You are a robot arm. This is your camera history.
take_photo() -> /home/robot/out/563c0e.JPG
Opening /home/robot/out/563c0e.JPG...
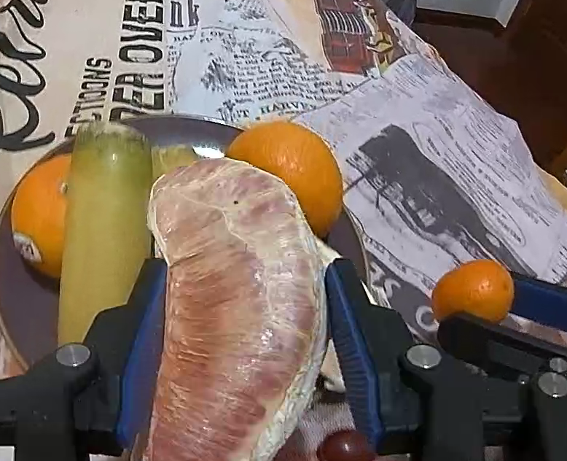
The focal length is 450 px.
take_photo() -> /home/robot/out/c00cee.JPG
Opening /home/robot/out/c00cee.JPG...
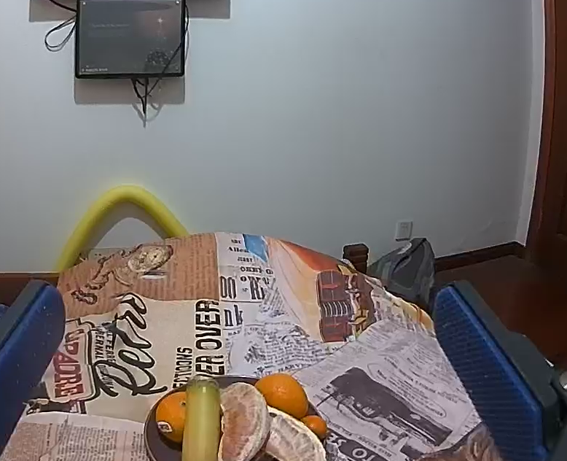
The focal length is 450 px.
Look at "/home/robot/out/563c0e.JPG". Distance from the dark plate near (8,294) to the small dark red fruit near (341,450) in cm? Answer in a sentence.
The estimated distance from the dark plate near (8,294) to the small dark red fruit near (341,450) is 16.5cm.
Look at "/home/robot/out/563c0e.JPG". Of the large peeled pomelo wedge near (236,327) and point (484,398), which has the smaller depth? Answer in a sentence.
Of the two, the large peeled pomelo wedge near (236,327) and point (484,398), the one nearest the camera is point (484,398).
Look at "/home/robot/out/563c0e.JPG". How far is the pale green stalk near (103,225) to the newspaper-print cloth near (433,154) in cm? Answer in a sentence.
The distance separating the pale green stalk near (103,225) and the newspaper-print cloth near (433,154) is roughly 26.5cm.
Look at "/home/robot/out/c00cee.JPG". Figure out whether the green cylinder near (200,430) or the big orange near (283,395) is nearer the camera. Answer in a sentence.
Looking at the big orange near (283,395) and the green cylinder near (200,430), what sits nearer the lens is the green cylinder.
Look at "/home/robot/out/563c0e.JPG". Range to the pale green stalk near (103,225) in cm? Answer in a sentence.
From the lens, the pale green stalk near (103,225) is about 15.6cm away.
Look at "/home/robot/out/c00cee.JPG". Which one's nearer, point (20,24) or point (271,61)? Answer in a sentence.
Between point (20,24) and point (271,61), the one that comes first in depth is point (20,24).
